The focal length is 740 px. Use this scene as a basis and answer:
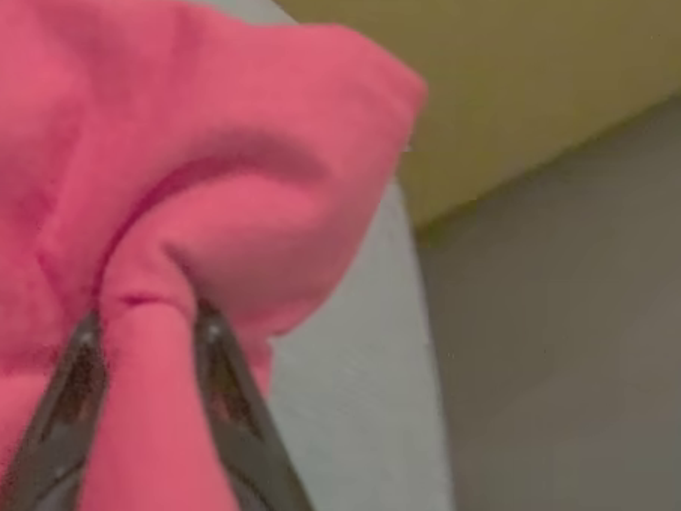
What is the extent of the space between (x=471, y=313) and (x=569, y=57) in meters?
0.209

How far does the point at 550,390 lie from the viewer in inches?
21.90

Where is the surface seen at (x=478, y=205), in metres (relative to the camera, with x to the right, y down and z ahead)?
(0.102, -0.038, 0.621)

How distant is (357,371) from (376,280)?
5.2 centimetres

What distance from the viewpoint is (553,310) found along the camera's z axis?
22.38 inches

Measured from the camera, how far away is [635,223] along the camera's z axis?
54.9 centimetres

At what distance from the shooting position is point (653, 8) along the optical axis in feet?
1.494

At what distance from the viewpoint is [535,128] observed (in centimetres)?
53.1

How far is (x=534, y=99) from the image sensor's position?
506 mm

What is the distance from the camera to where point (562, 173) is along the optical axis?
0.586 m

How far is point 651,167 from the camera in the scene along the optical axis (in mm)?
549

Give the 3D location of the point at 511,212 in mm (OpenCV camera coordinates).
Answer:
(122, -32, 606)

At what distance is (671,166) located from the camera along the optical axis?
0.540m

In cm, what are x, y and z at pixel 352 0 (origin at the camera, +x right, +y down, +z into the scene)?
(0.5, -14.3, 43.5)
